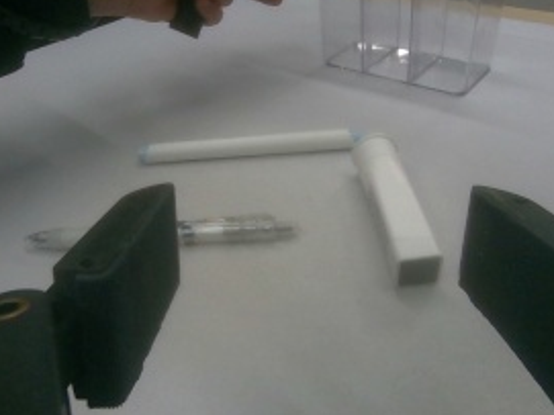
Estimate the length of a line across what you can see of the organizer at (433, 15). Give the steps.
Real size ≈ 13.2 cm
Opposite edges: (321, 15), (499, 15)
Apparent size = 499 - 321 = 178 px
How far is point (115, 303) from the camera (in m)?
0.067
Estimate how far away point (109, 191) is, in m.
0.282
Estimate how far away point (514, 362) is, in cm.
16.7
